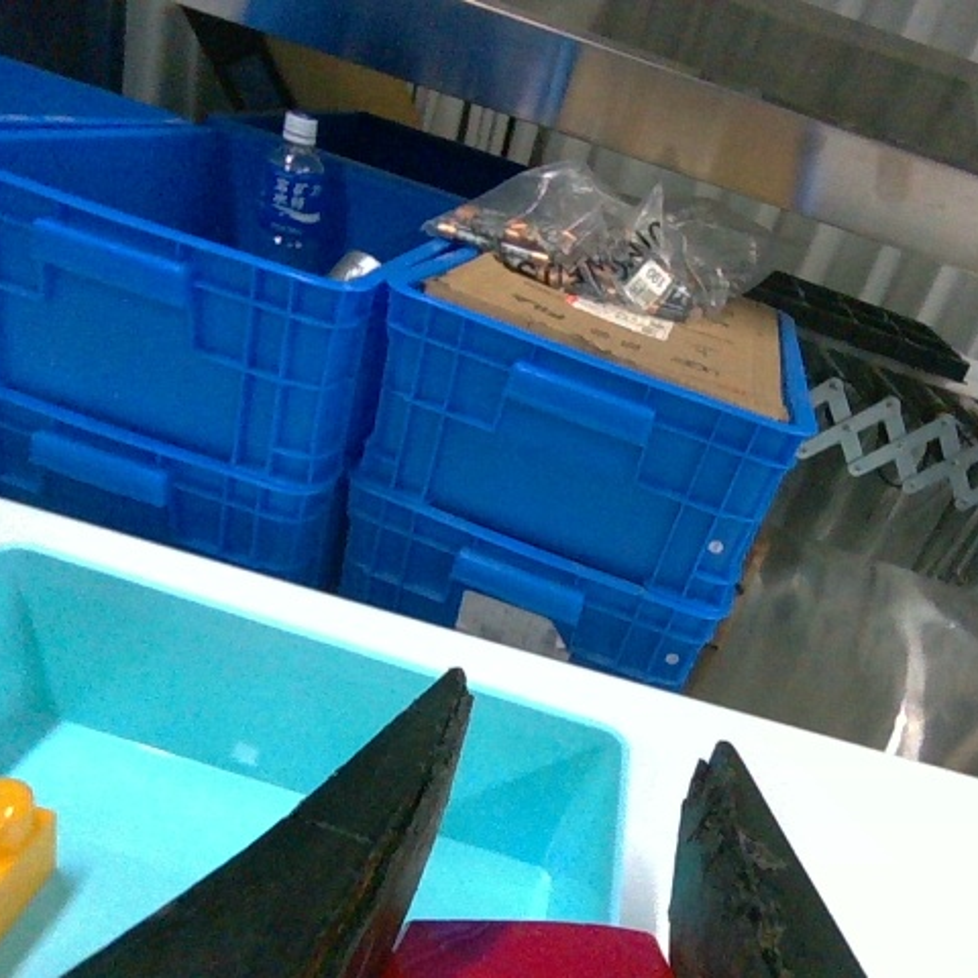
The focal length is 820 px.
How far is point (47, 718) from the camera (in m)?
0.401
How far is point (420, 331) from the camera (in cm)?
55.7
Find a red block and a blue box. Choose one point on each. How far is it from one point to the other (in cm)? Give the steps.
Red block: at (437, 948), depth ≈ 8.4 cm
Blue box: at (636, 477), depth ≈ 58.0 cm
Gap in the image plane ≈ 8.7 cm
Depth gap = 58.0 − 8.4 = 49.6 cm
Total distance = √(gap in the image plane² + depth gap²) = √(8.7² + 49.6²) = 50.4 cm
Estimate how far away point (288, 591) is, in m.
0.559
